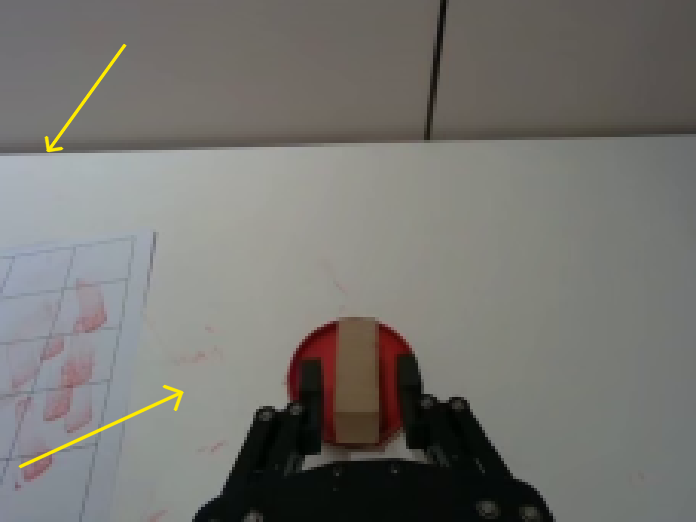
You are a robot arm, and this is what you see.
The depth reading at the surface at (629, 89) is 29 cm.
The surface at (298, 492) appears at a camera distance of 10 cm.
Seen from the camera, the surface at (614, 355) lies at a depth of 23 cm.
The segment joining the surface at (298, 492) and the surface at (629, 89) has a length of 33 cm.
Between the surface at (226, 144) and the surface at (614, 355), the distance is 30 cm.
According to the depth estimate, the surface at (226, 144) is 34 cm from the camera.
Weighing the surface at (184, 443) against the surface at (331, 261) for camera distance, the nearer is the surface at (184, 443).
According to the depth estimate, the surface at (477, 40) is 27 cm from the camera.
